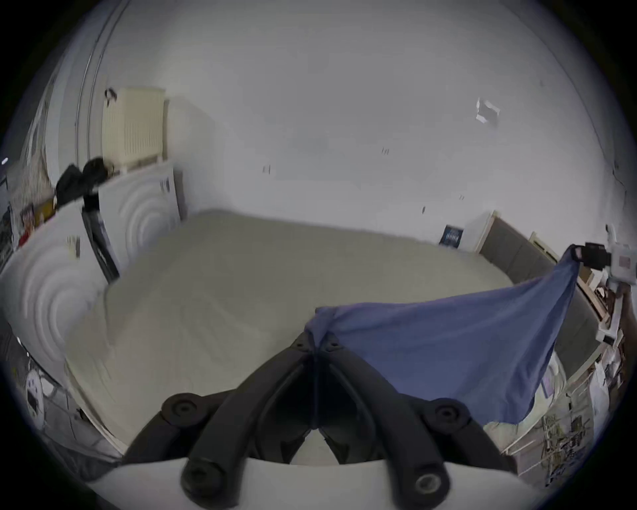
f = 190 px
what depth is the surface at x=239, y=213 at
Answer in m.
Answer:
It's roughly 1.114 m from the lens.
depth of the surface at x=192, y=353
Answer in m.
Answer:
0.351 m from the camera.
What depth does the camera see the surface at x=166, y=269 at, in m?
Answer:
Around 0.559 m.
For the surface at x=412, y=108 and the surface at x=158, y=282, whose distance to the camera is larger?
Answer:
It would be the surface at x=412, y=108.
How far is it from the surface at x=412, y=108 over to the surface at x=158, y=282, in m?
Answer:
It comes to 1.412 m.
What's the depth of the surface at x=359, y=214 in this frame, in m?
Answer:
I'd say 1.089 m.
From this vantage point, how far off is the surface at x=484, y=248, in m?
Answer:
The depth is 1.018 m.
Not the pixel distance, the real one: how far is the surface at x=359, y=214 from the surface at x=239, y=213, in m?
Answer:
Best guess: 0.747 m.
